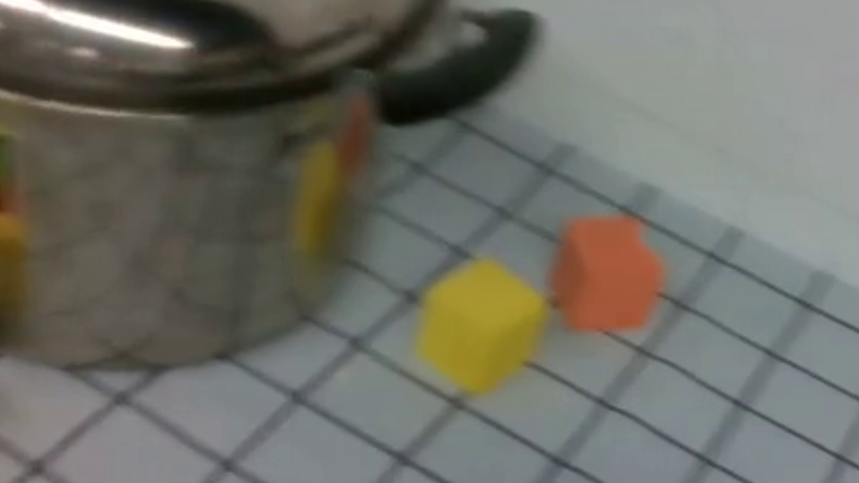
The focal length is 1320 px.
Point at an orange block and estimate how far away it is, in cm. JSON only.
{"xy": [606, 280], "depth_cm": 55.2}
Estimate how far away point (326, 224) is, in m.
0.49
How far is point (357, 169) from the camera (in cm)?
48.6
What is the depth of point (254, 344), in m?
0.51
